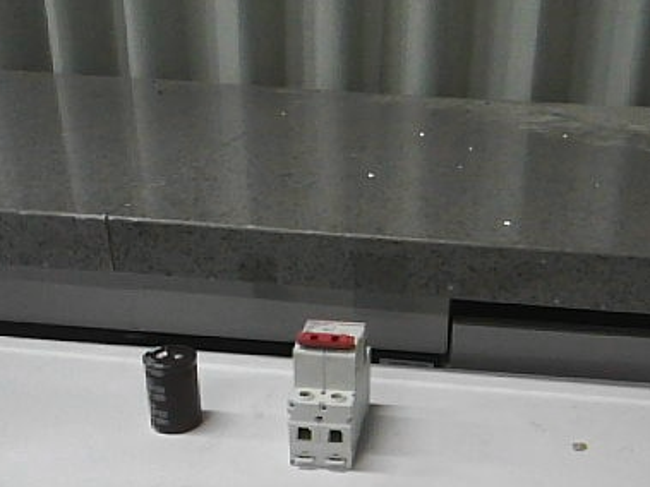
Question: Looking at the picture, what's the actual width of the cylinder?
Answer: About 2.8cm

Question: How long is the cylinder please?
Answer: About 5.3cm

